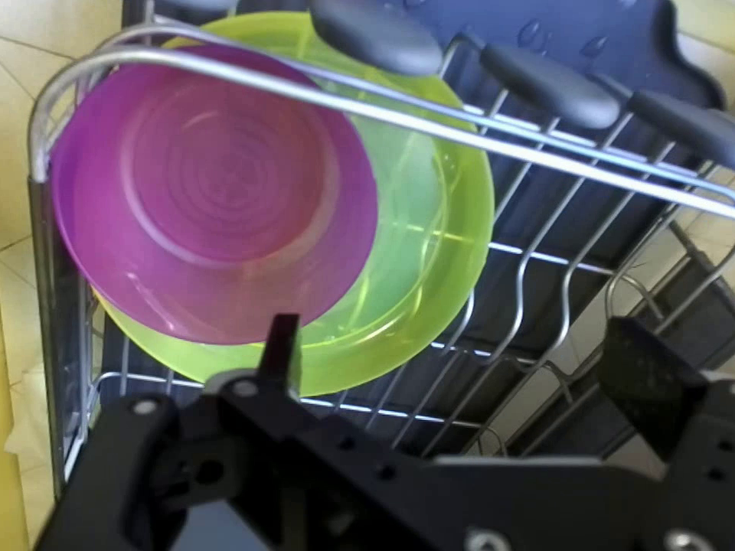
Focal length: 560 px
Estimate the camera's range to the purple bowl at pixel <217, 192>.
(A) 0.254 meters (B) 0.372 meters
A
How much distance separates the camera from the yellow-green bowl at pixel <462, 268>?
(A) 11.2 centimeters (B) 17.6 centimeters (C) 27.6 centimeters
C
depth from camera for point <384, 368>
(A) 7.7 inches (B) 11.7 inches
B
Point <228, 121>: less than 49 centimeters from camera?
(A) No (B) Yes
B
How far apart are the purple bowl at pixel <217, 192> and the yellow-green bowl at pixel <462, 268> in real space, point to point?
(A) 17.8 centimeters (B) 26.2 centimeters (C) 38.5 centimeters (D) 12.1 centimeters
D
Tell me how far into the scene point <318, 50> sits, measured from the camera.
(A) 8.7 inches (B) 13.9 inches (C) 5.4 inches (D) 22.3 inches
A
